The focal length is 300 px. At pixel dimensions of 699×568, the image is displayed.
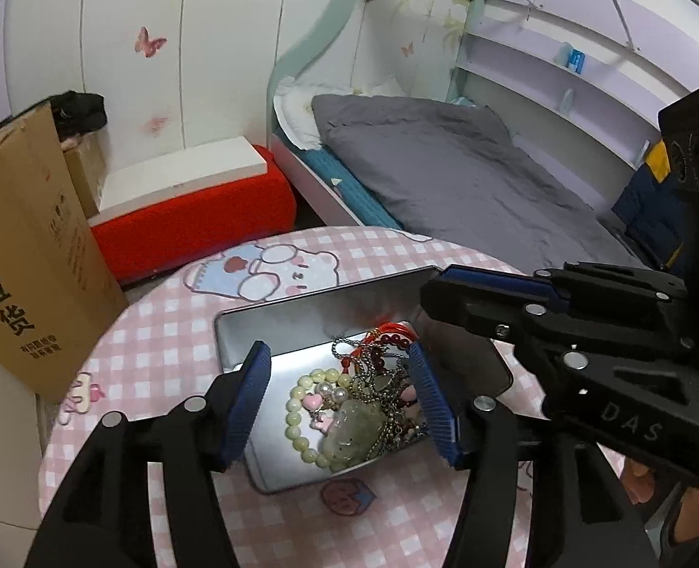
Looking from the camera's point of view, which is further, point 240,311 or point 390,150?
point 390,150

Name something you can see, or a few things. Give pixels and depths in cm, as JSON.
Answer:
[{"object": "tabletop", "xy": [153, 320], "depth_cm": 20.1}, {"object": "metal tin", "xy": [240, 331], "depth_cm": 16.0}]

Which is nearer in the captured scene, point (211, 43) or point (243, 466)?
point (243, 466)

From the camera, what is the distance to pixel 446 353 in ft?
0.658

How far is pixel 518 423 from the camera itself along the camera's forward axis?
6.7cm

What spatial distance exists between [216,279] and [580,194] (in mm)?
1622

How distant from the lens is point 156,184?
837 millimetres

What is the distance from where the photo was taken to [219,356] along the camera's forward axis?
0.428 feet

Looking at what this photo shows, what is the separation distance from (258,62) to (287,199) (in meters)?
0.602

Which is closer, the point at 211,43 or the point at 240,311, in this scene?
the point at 240,311

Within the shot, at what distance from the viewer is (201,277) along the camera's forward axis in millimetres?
236

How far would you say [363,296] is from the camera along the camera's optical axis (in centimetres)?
18.4

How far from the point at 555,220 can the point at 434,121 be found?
66.1cm

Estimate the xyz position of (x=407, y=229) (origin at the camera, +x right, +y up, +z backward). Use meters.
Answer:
(0.152, 0.142, -0.766)

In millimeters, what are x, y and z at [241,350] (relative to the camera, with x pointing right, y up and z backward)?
(-67, -42, -176)

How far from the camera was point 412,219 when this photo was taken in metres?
0.751

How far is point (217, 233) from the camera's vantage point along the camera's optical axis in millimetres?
1018

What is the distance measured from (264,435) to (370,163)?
0.843 meters
